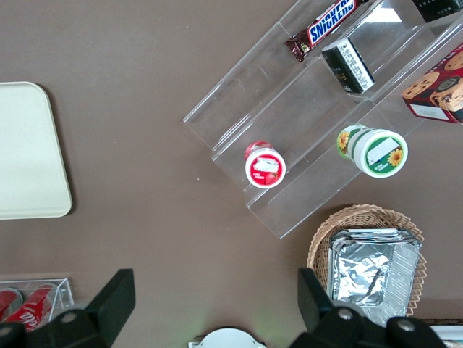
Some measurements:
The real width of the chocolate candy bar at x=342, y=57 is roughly 40 millimeters.
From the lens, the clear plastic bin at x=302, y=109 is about 523 millimeters away.
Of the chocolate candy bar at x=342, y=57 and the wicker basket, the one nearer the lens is the chocolate candy bar.
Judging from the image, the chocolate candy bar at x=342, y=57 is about 76 millimeters long.
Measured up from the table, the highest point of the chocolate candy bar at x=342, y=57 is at 142 millimeters.
